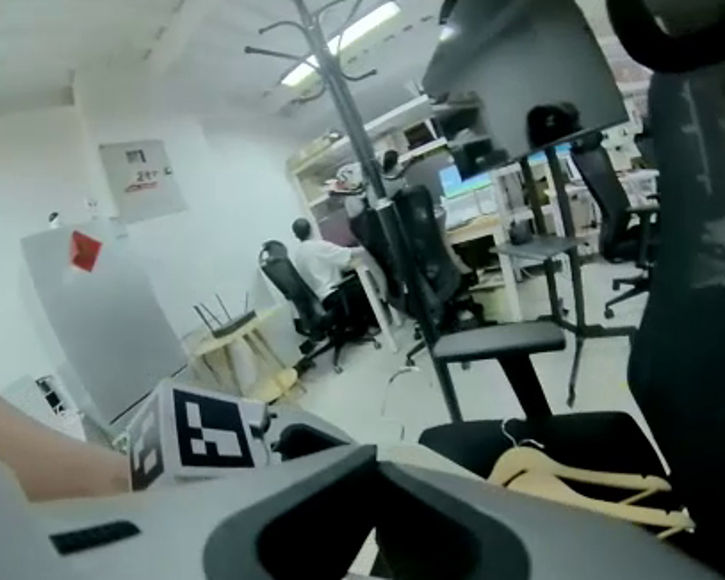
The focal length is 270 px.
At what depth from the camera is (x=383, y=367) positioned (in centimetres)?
182.9

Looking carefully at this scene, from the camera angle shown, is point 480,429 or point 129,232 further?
point 129,232

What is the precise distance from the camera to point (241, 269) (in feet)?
6.624

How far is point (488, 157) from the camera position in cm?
118.1

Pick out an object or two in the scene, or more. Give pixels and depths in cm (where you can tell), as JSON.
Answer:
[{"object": "red diamond sticker", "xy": [84, 249]}, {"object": "wall sign", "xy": [138, 169], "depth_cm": 143.4}]

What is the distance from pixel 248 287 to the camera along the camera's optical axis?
80.56 inches

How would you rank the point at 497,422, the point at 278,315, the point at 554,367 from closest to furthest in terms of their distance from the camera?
the point at 497,422 < the point at 554,367 < the point at 278,315

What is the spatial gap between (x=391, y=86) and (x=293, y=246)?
222.2 centimetres

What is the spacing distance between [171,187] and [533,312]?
265.4 cm

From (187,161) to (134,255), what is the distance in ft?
3.413

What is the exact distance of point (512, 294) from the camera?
56.48 inches

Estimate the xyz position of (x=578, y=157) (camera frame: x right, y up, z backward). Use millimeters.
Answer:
(1134, 735, -1142)

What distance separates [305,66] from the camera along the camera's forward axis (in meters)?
1.978

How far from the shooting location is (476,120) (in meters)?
1.126

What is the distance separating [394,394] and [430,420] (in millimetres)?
339

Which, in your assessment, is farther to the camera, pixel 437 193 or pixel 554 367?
pixel 437 193

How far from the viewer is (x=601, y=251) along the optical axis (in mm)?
1254

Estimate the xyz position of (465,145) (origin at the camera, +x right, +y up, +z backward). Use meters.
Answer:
(0.555, 0.803, -1.343)
